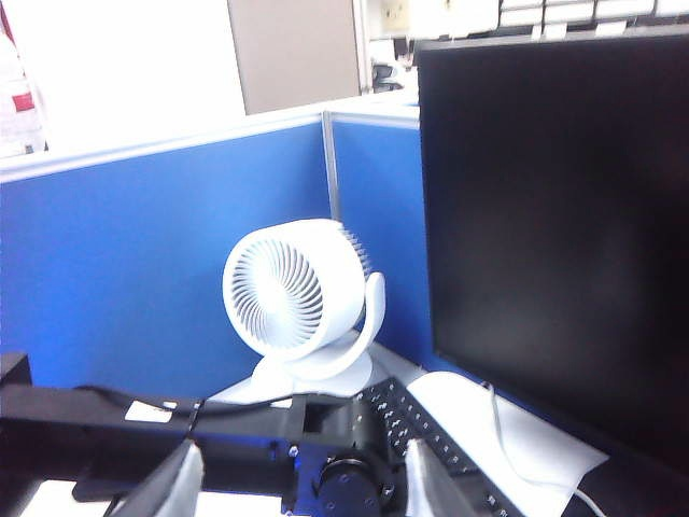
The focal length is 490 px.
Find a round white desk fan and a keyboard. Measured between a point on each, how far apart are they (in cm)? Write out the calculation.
Round white desk fan: at (299, 285), depth ≈ 68.3 cm
Keyboard: at (407, 420), depth ≈ 65.5 cm
Offset in the image plane ≈ 23.1 cm
Depth offset = 68.3 − 65.5 = 2.8 cm
Total distance = √(offset in the image plane² + depth offset²) = √(23.1² + 2.8²) = 23.3 cm
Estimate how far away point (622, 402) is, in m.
0.432
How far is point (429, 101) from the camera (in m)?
0.483
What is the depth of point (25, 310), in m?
0.601
